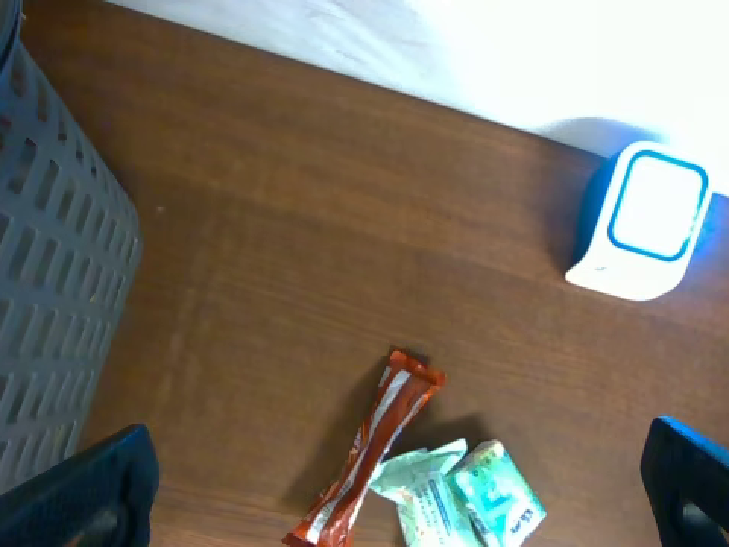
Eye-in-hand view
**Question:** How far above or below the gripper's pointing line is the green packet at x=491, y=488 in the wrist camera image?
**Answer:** 10.1 inches down.

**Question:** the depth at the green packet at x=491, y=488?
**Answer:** 15.6 inches.

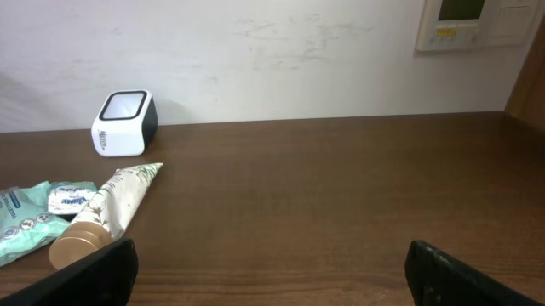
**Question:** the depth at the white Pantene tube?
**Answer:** 11.9 inches.

